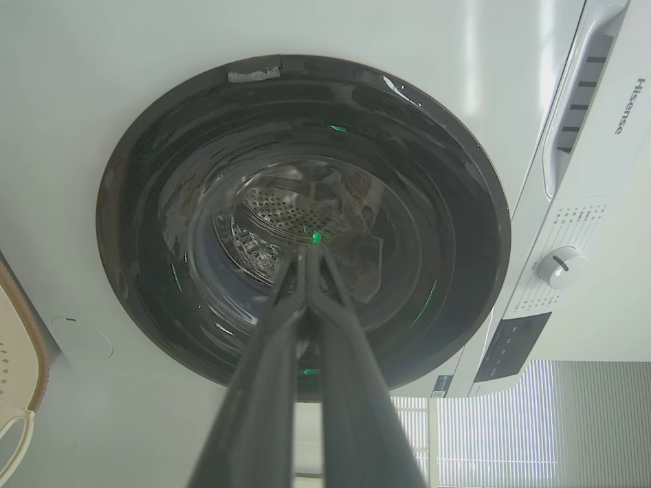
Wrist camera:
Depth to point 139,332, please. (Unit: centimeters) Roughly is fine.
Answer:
54 cm.
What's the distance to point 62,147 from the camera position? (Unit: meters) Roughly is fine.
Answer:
0.38 m.
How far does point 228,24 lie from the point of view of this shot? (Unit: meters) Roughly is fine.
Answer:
0.31 m.
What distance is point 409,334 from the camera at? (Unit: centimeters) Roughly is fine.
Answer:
48 cm.
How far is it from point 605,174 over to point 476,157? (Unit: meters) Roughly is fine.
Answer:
0.18 m.
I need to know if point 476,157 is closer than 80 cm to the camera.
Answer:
Yes.
